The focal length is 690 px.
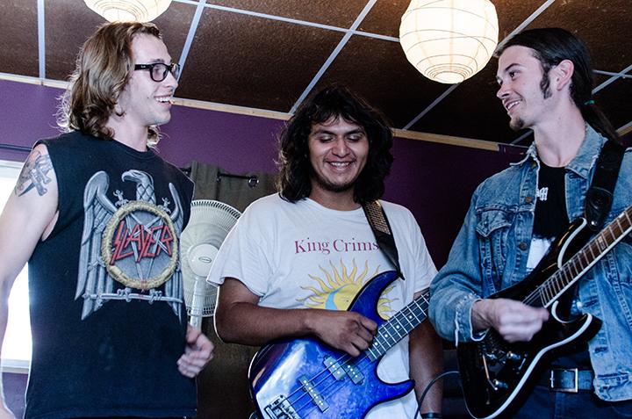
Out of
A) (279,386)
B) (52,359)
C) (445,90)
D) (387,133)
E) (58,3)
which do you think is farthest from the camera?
(445,90)

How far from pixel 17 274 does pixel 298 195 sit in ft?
3.77

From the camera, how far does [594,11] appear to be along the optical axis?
3254 mm

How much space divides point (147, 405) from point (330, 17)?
235 centimetres

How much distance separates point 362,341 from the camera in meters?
2.09

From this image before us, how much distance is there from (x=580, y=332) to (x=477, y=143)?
143 inches

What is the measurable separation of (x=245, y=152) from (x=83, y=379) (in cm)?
316

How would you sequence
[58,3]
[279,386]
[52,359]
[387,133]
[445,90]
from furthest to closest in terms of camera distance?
[445,90] > [58,3] > [387,133] > [279,386] > [52,359]

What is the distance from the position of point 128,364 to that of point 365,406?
0.83 metres

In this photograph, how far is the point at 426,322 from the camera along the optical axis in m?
2.31

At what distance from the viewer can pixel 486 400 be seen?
172 centimetres

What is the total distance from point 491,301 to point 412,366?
0.74 meters

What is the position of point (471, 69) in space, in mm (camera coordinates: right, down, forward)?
(688, -617, 3031)

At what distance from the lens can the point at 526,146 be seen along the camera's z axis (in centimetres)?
515

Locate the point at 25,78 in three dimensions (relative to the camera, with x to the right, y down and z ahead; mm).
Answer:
(-1774, -798, 4184)

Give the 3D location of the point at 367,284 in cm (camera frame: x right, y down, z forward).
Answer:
(17, 24, 221)

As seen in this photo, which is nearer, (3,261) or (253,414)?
(3,261)

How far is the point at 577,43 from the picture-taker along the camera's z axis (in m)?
1.95

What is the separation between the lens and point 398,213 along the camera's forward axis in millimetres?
2516

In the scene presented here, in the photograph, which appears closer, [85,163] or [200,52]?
[85,163]

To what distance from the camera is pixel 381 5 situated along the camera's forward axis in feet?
10.6

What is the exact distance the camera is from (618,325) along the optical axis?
1.56 meters

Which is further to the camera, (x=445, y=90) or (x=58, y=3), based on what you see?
(x=445, y=90)
